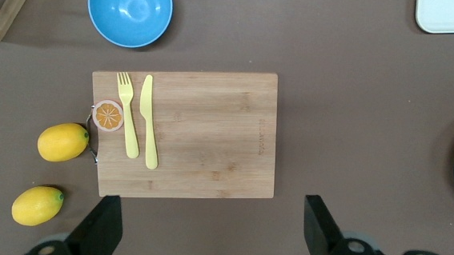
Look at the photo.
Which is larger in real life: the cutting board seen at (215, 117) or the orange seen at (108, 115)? The cutting board.
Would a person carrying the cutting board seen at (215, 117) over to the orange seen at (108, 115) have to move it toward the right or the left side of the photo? Left.
